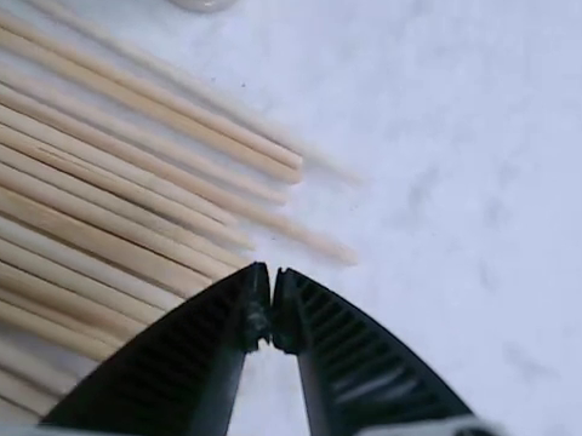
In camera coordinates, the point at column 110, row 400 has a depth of 3.4 inches.
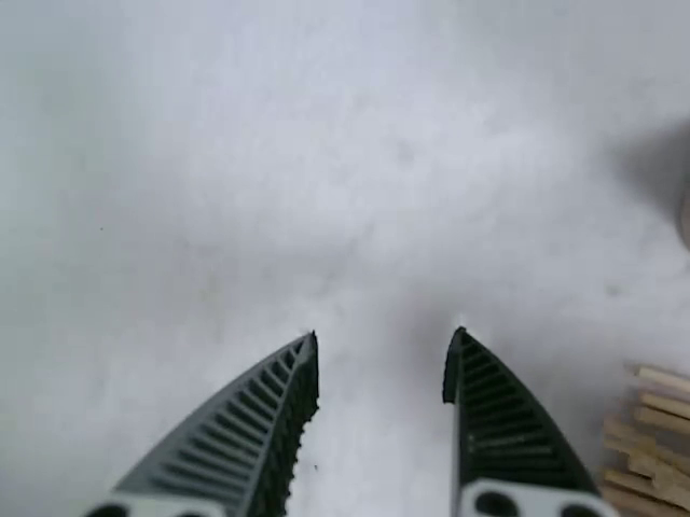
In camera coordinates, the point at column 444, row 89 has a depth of 7.0 inches.
